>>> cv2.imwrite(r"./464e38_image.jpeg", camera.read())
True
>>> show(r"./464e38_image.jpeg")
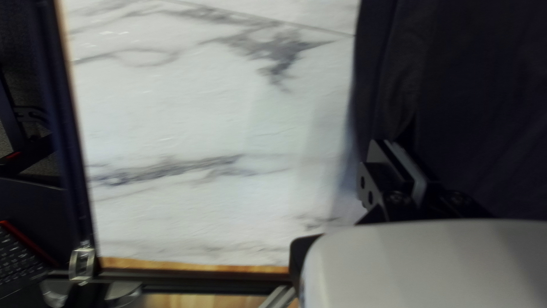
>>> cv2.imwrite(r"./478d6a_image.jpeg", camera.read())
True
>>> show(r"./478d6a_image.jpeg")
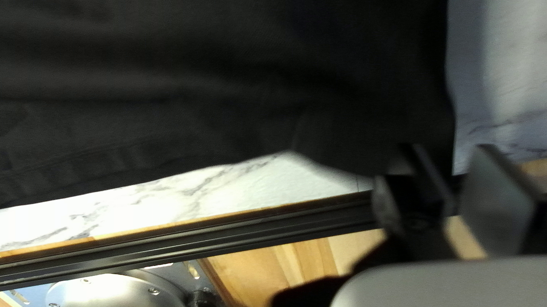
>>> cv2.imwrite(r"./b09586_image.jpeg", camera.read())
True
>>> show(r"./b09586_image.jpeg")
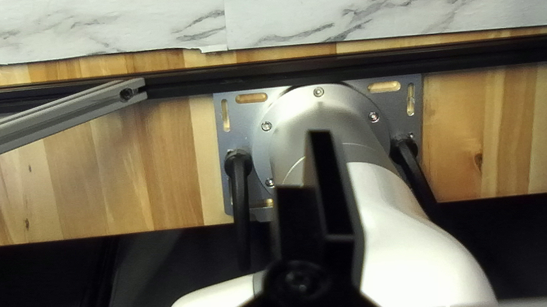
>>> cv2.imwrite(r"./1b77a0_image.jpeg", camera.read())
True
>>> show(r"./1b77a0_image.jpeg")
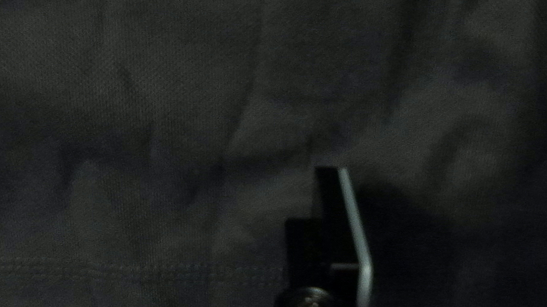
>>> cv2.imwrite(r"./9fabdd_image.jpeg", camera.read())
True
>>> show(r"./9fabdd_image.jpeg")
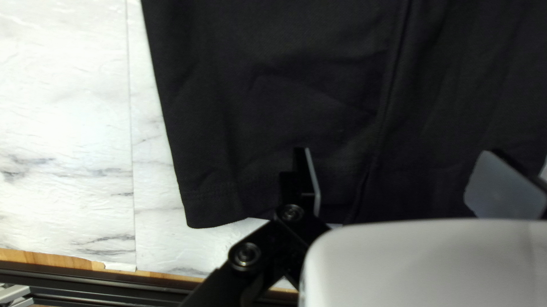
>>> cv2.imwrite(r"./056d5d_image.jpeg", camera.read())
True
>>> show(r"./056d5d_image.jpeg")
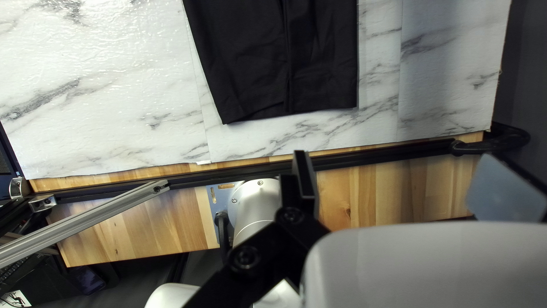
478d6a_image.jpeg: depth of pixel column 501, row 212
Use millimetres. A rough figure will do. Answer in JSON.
{"estimate_mm": 129}

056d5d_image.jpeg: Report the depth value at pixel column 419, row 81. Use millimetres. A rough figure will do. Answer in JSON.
{"estimate_mm": 461}

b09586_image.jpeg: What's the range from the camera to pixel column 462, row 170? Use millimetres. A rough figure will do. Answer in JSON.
{"estimate_mm": 662}

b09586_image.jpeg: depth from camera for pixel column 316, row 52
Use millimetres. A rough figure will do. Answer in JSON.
{"estimate_mm": 601}

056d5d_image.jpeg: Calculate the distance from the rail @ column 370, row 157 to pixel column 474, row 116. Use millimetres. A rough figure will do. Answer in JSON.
{"estimate_mm": 175}

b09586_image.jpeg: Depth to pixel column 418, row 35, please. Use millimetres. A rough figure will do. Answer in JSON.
{"estimate_mm": 600}

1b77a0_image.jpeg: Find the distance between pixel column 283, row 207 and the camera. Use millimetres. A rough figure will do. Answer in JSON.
{"estimate_mm": 167}

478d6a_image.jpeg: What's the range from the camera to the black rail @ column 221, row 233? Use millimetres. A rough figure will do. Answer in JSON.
{"estimate_mm": 312}

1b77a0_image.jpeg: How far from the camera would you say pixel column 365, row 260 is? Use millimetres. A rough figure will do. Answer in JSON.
{"estimate_mm": 114}

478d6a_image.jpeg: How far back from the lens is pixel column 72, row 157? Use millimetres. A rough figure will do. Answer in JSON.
{"estimate_mm": 254}

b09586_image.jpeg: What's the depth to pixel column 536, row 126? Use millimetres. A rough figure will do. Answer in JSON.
{"estimate_mm": 650}

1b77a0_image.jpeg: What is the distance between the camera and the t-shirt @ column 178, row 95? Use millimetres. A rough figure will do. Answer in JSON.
{"estimate_mm": 153}

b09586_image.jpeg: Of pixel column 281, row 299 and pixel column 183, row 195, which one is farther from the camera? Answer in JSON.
{"estimate": "pixel column 183, row 195"}

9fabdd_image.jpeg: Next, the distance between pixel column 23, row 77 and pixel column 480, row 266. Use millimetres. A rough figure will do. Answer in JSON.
{"estimate_mm": 218}

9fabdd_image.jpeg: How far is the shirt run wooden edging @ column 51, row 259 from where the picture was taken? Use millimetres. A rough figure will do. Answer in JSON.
{"estimate_mm": 235}

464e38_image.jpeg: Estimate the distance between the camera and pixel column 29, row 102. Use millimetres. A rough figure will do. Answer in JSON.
{"estimate_mm": 1143}

